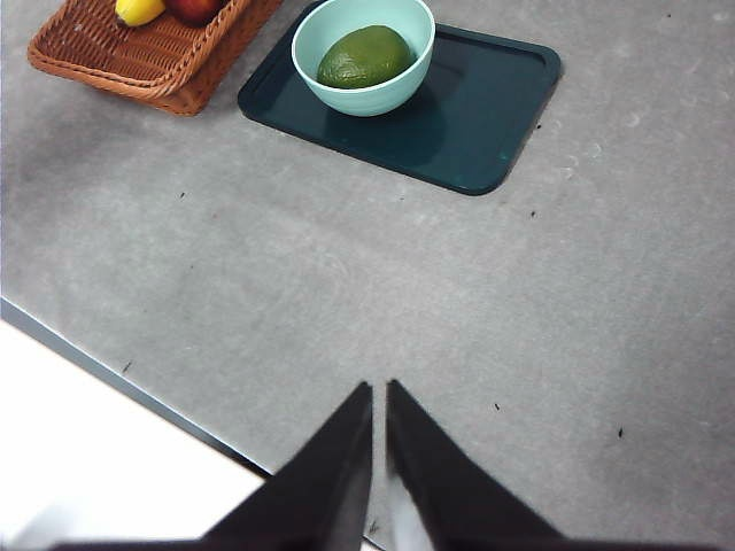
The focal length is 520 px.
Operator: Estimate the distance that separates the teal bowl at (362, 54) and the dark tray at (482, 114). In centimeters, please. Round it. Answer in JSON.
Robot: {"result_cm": 11}
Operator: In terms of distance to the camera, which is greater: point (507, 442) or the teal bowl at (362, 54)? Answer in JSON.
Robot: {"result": "teal bowl at (362, 54)"}
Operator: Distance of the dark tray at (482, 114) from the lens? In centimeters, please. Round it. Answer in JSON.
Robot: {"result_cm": 44}
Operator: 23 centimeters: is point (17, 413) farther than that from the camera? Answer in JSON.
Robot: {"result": true}
